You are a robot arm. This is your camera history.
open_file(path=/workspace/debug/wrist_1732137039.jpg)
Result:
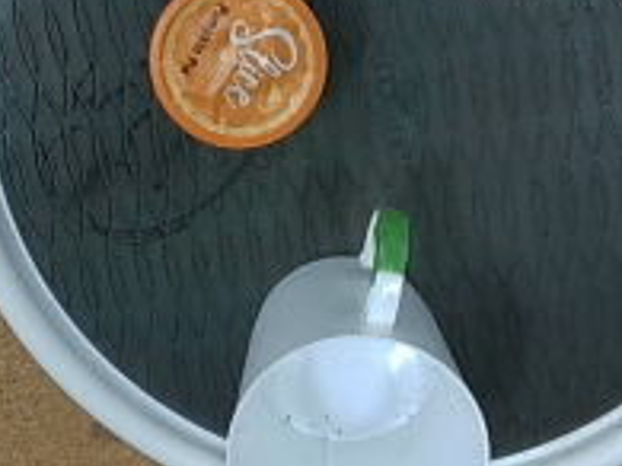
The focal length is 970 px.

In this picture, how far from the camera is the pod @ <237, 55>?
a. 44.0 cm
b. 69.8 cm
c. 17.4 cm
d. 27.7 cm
d
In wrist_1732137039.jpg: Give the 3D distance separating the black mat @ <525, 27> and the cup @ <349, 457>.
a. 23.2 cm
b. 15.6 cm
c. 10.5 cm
b
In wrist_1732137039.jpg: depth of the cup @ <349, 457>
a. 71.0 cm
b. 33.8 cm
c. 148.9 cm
b
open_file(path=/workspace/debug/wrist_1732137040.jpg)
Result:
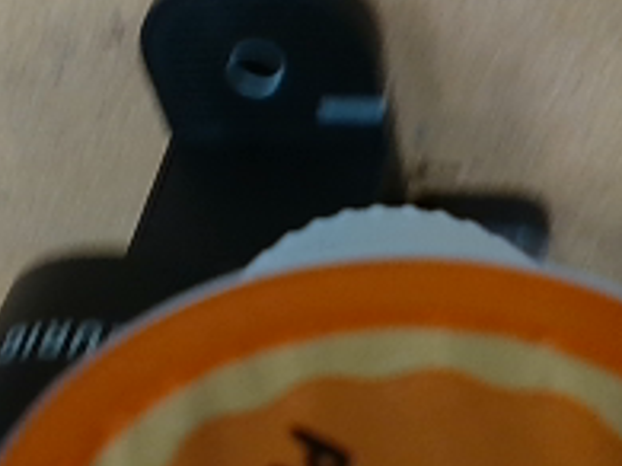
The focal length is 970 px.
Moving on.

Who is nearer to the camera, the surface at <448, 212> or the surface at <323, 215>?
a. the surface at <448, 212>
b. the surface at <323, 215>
b
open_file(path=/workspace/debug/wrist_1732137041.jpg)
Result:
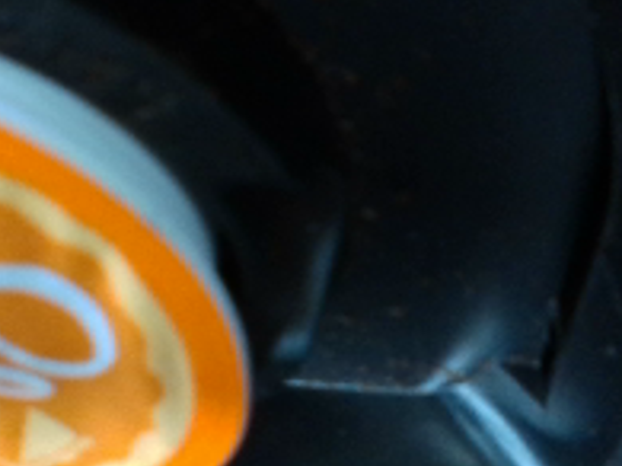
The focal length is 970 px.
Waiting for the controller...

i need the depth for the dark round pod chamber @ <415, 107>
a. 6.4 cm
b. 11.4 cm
a
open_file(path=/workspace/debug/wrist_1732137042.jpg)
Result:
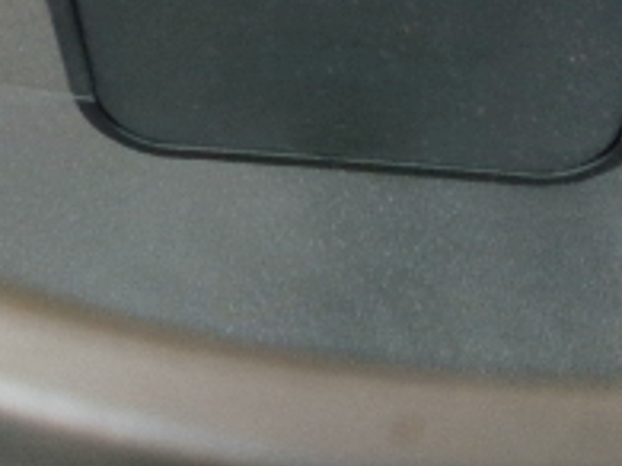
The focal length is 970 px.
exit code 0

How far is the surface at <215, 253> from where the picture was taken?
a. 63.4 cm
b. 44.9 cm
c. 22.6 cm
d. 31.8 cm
d
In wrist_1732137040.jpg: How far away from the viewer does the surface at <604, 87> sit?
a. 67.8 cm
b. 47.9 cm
b
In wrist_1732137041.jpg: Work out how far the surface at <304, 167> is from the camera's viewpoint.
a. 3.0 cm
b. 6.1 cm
b
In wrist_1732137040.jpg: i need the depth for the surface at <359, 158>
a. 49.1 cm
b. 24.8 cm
a
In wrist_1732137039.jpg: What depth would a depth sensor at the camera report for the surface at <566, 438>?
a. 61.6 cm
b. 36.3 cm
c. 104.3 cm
b
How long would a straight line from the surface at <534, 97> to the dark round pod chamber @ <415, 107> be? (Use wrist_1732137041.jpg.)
0.7 cm.
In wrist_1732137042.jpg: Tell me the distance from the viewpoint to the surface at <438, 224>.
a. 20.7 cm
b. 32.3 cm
b
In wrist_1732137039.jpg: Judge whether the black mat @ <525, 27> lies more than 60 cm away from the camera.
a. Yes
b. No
b
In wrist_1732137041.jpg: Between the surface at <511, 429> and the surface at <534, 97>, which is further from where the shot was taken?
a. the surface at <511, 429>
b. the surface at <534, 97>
a
